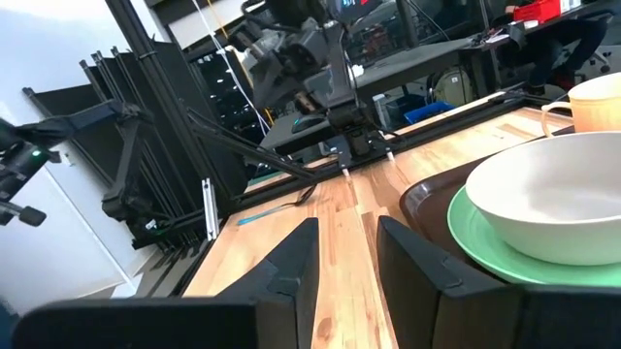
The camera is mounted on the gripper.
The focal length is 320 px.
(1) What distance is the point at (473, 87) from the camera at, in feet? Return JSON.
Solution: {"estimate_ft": 9.7}
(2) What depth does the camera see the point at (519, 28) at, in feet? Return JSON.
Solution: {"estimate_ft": 6.6}
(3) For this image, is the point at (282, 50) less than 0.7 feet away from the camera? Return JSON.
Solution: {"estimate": false}
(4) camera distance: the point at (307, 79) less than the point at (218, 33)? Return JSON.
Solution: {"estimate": true}
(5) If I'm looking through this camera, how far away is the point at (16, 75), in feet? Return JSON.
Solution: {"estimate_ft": 7.1}
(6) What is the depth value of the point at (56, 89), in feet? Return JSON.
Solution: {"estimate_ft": 7.6}
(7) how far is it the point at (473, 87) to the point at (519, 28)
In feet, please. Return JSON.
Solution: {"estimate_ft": 3.2}
